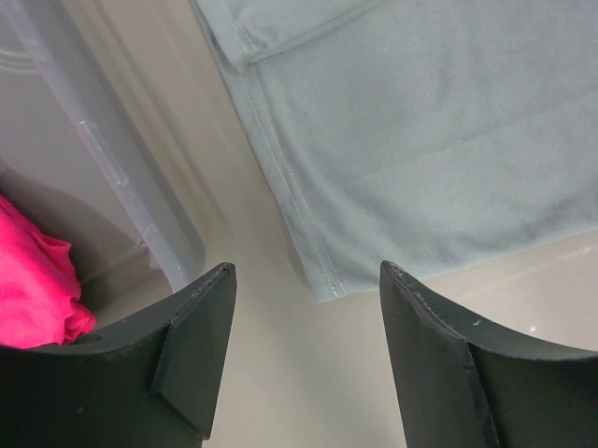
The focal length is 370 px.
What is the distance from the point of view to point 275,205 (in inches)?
10.47

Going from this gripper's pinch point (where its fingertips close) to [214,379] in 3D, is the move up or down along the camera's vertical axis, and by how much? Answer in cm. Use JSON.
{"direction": "down", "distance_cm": 3.1}

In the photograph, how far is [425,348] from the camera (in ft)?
0.29

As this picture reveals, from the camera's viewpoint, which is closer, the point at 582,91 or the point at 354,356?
the point at 582,91

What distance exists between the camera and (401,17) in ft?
0.74

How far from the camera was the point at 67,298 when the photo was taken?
0.817 feet

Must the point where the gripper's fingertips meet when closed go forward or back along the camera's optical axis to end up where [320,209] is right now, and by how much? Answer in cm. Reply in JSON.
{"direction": "forward", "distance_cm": 11.1}

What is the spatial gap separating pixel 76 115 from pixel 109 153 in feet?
0.08

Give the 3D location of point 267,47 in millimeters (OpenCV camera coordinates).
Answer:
(-24, -119, 242)

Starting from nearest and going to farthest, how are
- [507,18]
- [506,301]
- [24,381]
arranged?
1. [24,381]
2. [507,18]
3. [506,301]

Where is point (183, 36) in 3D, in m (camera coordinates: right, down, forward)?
(-0.084, -0.131, 0.251)

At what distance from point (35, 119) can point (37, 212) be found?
0.246 feet

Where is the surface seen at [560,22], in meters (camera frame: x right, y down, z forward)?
(0.151, -0.119, 0.212)

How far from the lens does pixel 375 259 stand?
26.2cm

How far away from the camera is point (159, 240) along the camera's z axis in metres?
0.19

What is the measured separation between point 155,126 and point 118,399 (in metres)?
0.24

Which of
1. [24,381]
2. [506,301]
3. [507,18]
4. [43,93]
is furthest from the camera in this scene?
[43,93]

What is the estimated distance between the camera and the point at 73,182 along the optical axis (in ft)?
0.94

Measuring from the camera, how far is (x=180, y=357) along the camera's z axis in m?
0.09

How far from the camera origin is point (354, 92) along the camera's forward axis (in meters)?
0.24

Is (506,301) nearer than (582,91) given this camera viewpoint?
No

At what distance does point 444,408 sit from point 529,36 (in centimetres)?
23.1

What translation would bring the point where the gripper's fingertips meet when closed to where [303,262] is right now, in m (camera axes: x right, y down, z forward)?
(-0.001, 0.009, 0.122)

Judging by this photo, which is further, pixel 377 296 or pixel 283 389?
pixel 283 389

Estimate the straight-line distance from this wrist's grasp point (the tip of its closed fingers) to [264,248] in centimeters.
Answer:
12.8

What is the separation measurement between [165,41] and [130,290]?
0.639ft

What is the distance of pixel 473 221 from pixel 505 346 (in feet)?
0.65
